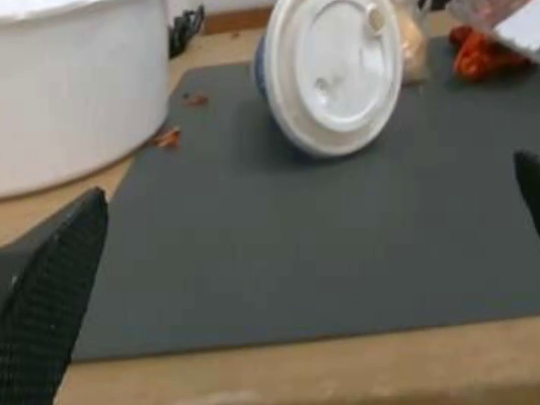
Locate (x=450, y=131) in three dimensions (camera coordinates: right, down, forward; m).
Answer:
(0.122, -0.036, 0.329)

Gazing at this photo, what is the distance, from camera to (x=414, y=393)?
0.166 meters

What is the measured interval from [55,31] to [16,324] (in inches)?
9.75

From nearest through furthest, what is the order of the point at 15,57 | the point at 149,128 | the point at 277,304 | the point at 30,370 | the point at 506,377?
the point at 30,370 → the point at 506,377 → the point at 277,304 → the point at 15,57 → the point at 149,128

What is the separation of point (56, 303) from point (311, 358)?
0.357ft

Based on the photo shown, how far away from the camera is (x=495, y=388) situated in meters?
0.163

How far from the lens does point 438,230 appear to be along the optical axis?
238 mm

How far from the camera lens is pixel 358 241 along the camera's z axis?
0.238 m

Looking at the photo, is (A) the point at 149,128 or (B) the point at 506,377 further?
(A) the point at 149,128

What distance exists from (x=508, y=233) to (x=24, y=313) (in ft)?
0.689

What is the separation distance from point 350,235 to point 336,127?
0.229 feet

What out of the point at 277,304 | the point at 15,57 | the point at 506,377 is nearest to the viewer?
the point at 506,377

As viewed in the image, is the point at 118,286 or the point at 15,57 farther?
the point at 15,57

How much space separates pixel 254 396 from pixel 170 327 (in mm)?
49

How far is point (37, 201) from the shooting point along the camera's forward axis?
325mm

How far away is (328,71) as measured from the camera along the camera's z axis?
0.956 feet

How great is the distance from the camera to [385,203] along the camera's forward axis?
0.265 metres

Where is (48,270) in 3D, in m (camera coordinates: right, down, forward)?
(-0.041, 0.009, 0.091)

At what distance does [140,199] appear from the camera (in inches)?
12.00

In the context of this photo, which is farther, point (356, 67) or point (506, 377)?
point (356, 67)

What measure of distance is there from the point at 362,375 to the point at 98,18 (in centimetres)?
23.5

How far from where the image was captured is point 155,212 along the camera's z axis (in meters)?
0.290

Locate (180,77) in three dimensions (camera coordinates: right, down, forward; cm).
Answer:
(-9.8, -10.3, 53.7)
